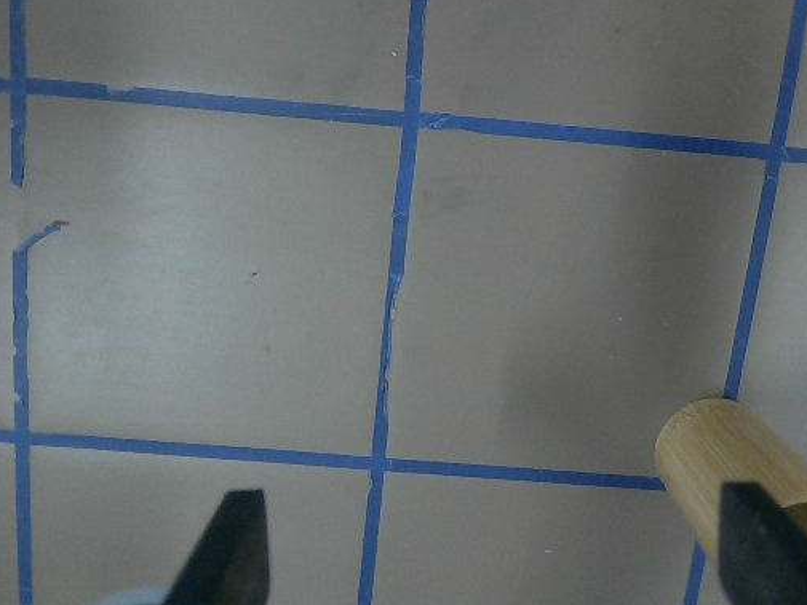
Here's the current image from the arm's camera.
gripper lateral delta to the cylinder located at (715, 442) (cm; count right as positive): +16
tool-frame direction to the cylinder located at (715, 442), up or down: down
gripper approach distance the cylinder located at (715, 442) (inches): 12
